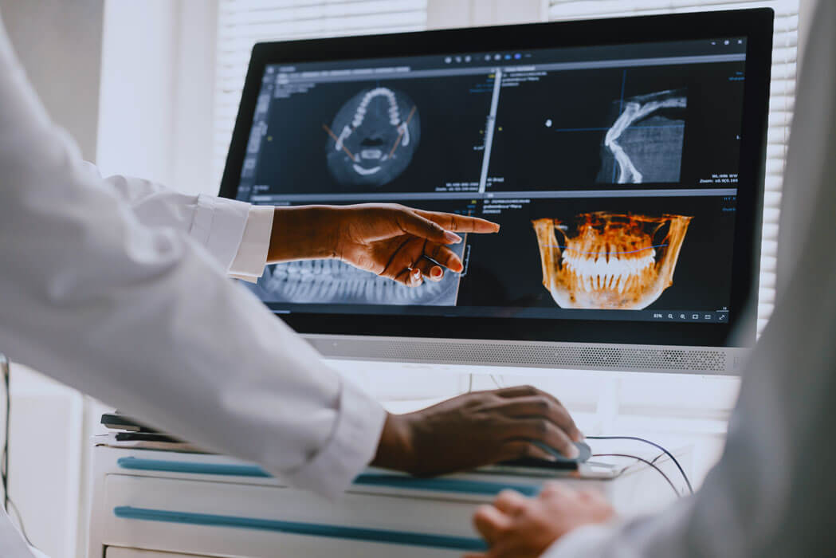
Q: So how far away from us is the computer mouse in this picture, in m? Use a full sentence.
A: Relative to the camera, the computer mouse sits at a depth of 1.06 metres.
Q: Need depth of the white shirt cuff seen at (344, 445) from the camera. (in m) Use a full sentence.
A: The distance from the camera to the white shirt cuff seen at (344, 445) is 0.97 metres.
Q: Which is more close to camera, point (327, 345) or point (68, 292)? Use a full sentence.
A: Of point (327, 345) and point (68, 292), the camera is closer to point (68, 292).
Q: Using depth, how far is the white shirt cuff seen at (344, 445) from point (492, 127), in m? Use a full sentence.
A: From the white shirt cuff seen at (344, 445) to point (492, 127) it is 0.64 metres.
Q: Estimate the camera's range to point (492, 127). (in m) Use a full sentence.
A: In camera coordinates, point (492, 127) has a depth of 1.50 metres.
Q: What is the distance between the camera and point (629, 189), in m? Use a full sentence.
A: Point (629, 189) has a depth from the camera of 1.42 metres.
